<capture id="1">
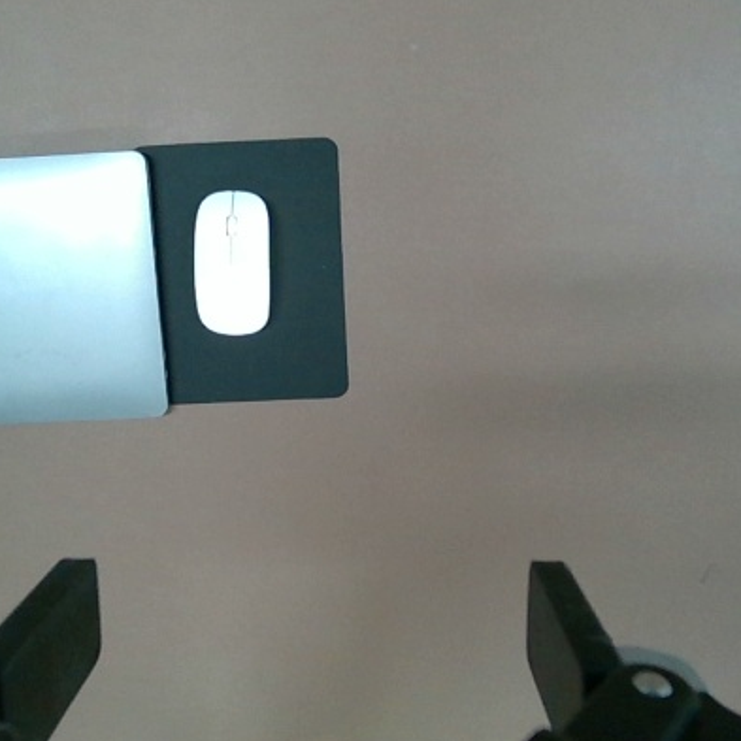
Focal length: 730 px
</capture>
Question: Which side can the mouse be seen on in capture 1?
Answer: Left.

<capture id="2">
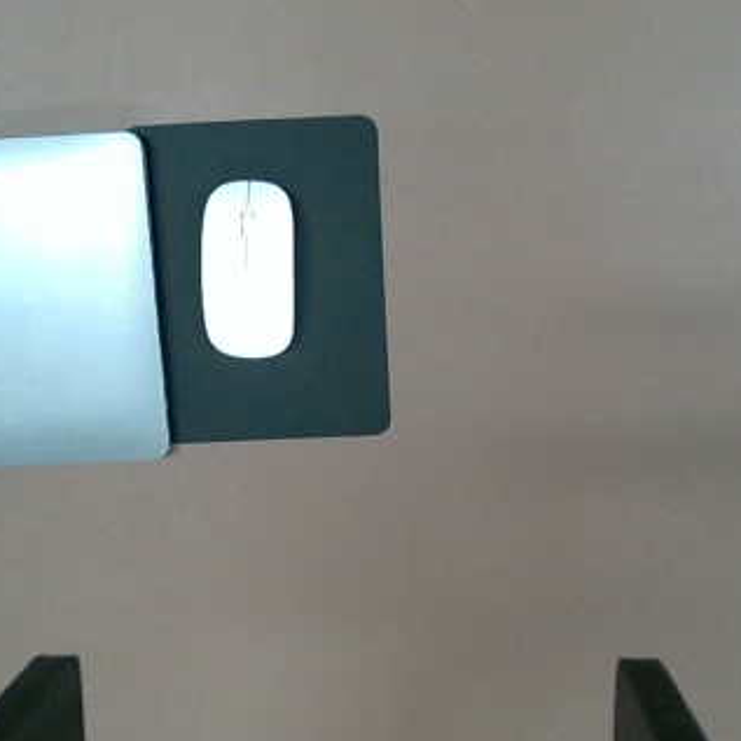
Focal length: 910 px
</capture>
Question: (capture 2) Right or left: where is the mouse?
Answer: Left.

